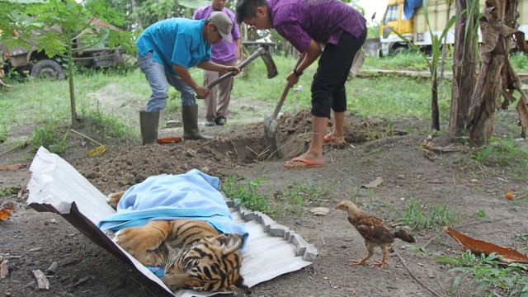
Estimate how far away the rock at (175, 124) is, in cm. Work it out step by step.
Opposite edges: (165, 124), (182, 123)
True span ≈ 26.4 cm
Apparent span = sqrt((182 - 165)^2 + (124 - 123)^2) = 17 px
Focal length ≈ 490 px
Distance from the camera = focal length * true span / apparent span = 490 * 26.4 / 17 = 760.9 cm
